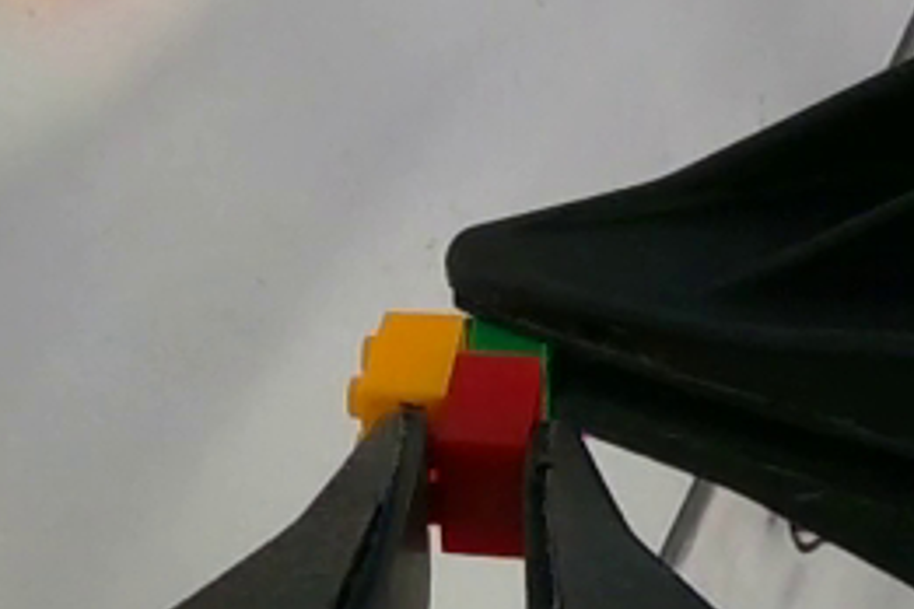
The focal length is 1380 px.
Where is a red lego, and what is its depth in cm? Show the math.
Position in the image: (488, 414)
Edges: (469, 550), (494, 356)
Apparent size = √((494 - 469)² + (550 - 356)²) = 196 px
Physical size ≈ 2.1 cm
Distance from the camera = focal length × physical size / apparent size = 1380 × 2.1 / 196 = 14.8 cm
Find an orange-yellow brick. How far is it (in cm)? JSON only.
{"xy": [411, 351], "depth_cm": 15.3}
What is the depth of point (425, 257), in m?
0.448
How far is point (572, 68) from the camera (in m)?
0.514
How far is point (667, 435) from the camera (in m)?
0.165
